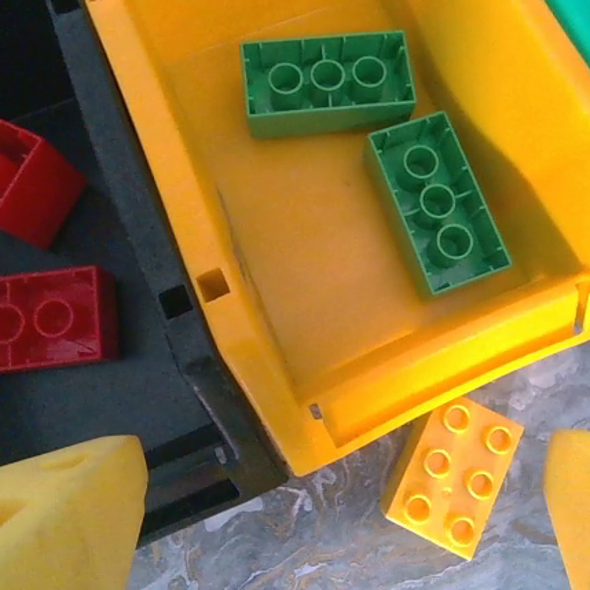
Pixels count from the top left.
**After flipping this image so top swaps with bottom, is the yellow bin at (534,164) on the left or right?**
Right

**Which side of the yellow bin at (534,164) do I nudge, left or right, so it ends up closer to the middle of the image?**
Right

